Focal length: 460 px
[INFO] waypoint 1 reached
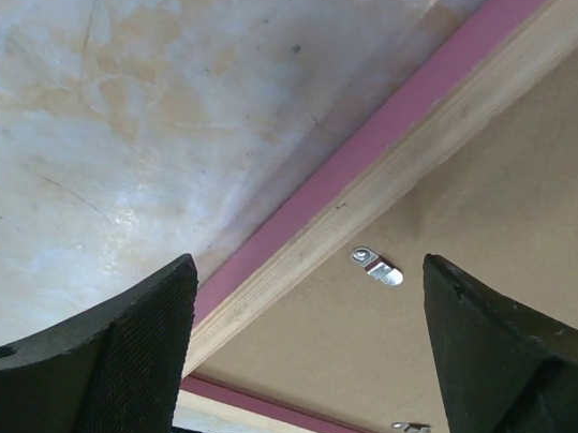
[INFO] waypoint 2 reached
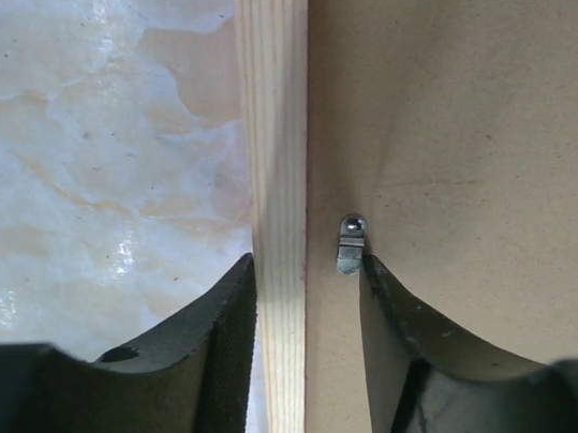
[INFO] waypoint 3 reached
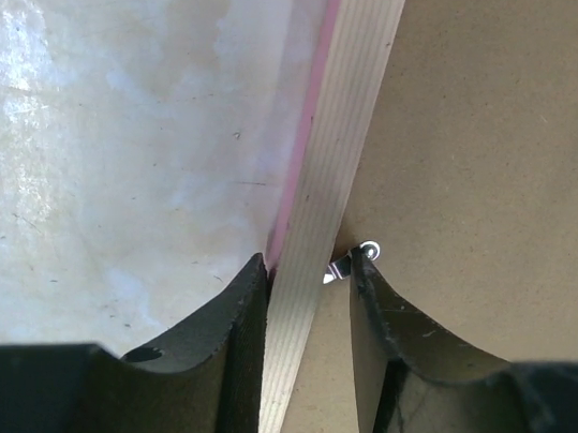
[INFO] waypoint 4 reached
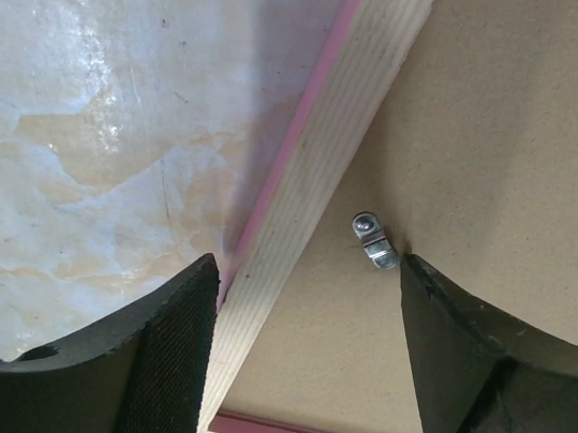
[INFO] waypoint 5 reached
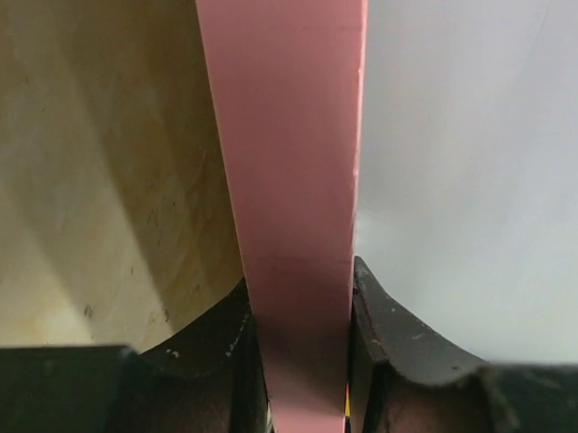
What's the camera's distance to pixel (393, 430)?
2.6 inches
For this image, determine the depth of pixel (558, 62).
18.3 inches
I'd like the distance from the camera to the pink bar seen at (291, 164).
2.8 inches
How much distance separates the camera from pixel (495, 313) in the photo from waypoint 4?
3.7 inches
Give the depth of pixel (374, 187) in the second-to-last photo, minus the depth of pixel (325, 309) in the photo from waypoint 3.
-0.9 inches
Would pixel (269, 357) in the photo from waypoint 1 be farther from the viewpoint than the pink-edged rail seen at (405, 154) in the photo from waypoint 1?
yes
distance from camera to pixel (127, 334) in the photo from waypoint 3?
6.6 inches
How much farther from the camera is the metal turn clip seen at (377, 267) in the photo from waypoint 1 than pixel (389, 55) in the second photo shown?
2.6 inches
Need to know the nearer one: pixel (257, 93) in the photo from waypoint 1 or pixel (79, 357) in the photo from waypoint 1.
pixel (79, 357) in the photo from waypoint 1
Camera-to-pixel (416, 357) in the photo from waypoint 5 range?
2.8 inches
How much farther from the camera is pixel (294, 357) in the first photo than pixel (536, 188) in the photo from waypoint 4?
3.6 inches
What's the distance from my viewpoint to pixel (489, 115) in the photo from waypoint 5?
20.7 inches
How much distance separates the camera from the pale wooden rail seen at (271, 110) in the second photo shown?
5.0 inches
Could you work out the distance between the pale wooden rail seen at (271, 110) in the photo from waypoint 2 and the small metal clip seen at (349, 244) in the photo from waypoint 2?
2.1 inches
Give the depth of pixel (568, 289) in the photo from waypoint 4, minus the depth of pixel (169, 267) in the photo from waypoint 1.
1.2 inches
